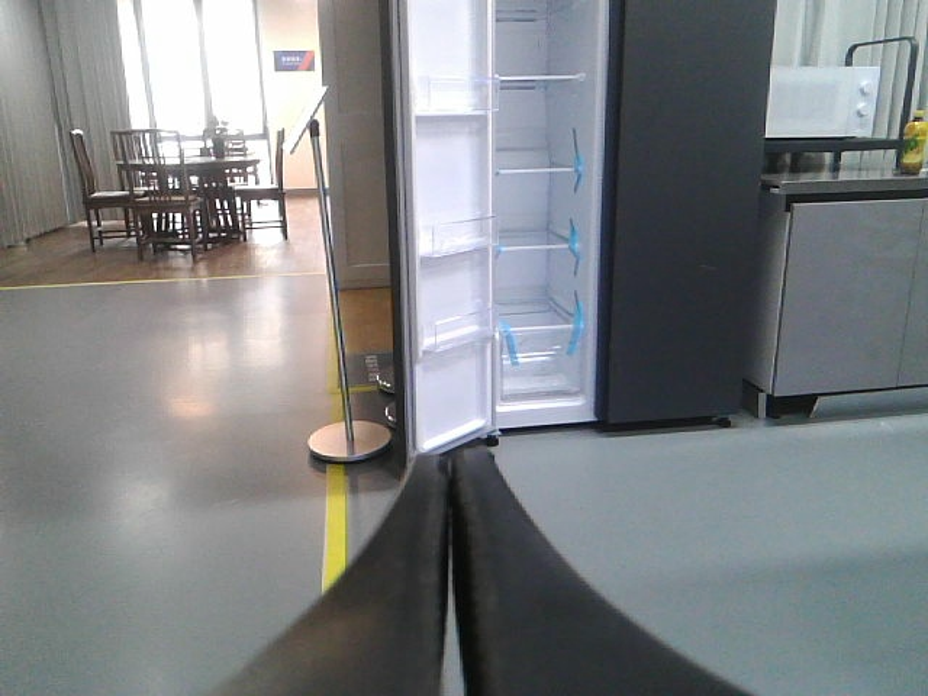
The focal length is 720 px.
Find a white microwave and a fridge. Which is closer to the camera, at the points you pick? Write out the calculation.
White microwave: pixel (815, 102), depth: about 245.4 cm
Fridge: pixel (682, 218), depth: about 219.9 cm
Comparison: 219.9 < 245.4
Closer to the camera: fridge
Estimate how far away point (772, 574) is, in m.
1.62
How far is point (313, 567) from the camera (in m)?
1.68
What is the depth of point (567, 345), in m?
2.38
